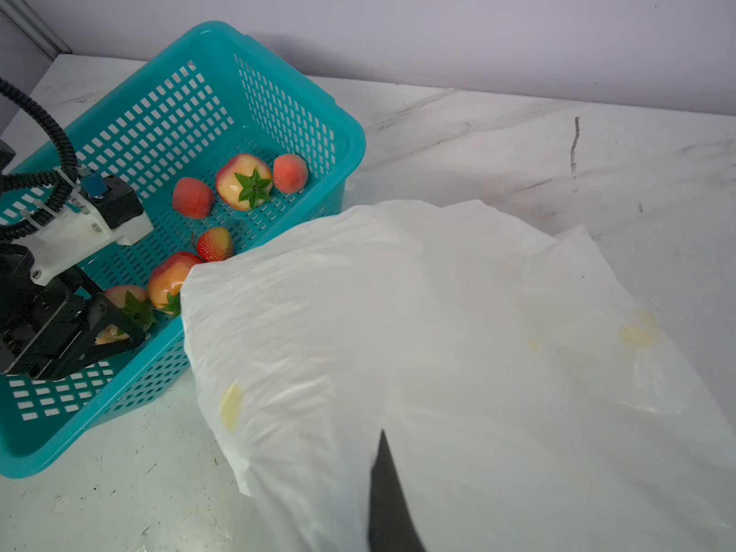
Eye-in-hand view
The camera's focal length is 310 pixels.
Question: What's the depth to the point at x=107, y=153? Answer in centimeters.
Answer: 32.8 centimetres

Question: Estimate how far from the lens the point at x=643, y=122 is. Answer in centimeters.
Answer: 34.3 centimetres

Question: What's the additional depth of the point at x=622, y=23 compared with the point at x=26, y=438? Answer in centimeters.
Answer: 8.1 centimetres

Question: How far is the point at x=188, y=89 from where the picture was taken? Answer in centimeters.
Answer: 34.4 centimetres

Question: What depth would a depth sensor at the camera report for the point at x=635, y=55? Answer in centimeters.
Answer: 32.4 centimetres

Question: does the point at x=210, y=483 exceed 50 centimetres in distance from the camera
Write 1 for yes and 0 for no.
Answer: 0

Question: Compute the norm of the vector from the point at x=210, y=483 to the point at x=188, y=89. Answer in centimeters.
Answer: 38.8 centimetres

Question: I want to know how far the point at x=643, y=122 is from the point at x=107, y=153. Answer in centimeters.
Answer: 58.9 centimetres

